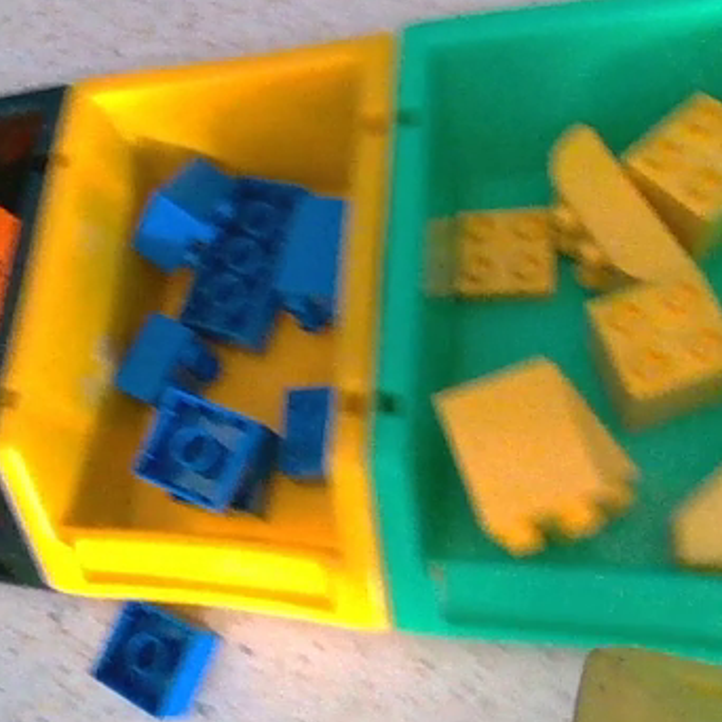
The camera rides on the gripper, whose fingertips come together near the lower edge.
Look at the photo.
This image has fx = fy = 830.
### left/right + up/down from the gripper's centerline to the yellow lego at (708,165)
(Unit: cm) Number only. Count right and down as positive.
(13.5, -2.4)

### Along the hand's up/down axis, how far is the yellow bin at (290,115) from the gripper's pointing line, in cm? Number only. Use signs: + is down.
-3.0

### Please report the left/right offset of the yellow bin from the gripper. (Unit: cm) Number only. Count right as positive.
1.4

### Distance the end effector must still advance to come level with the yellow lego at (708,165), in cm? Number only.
17.9

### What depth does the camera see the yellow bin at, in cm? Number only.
28.8

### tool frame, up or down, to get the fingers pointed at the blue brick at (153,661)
down

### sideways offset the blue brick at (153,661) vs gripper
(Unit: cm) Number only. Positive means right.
-3.3

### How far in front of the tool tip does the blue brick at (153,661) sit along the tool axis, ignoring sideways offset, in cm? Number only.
14.6

